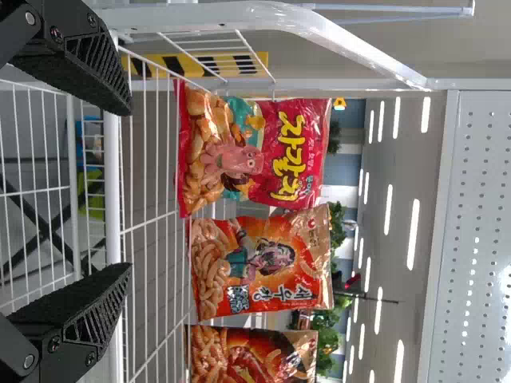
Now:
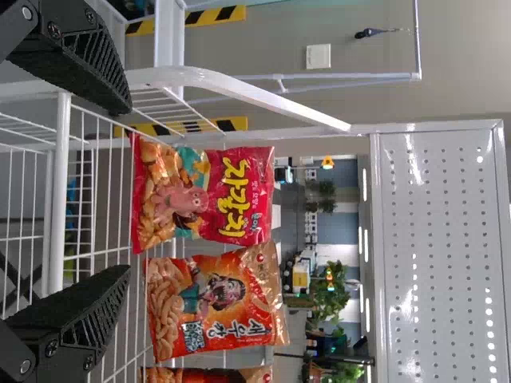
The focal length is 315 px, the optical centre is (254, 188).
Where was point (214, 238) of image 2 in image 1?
[264, 201]
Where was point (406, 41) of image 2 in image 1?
out of view
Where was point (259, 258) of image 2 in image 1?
[311, 223]
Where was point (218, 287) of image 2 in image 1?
[267, 253]
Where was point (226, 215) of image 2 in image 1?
[281, 178]
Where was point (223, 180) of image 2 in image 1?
[279, 139]
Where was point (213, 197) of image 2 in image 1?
[268, 158]
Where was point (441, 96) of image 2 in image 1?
[489, 37]
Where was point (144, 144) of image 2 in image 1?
[191, 94]
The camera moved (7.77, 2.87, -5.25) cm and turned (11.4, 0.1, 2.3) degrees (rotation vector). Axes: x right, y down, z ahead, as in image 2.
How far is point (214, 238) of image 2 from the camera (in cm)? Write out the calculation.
Same point in image 1: (264, 201)
Lens distortion: small
Corrected for the turn = (264, 201) rotated by (-11.4, -0.1, -2.3) degrees = (266, 265)
Shift in x = 266 - 214 = 52 px
Pixels from centre = 266 - 254 = 12 px
Depth = (focal length × move right - pixels from centre × move ahead) / shift = (315 × 7.77 - 12 × (-5.25)) / 52 = (2447.55 - (-63)) / 52 = 2510.55 / 52 = 48.3 cm
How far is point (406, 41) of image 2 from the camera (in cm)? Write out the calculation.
Same point in image 1: out of view, so can't triangulate
Estimated depth ≈ 146.7 cm
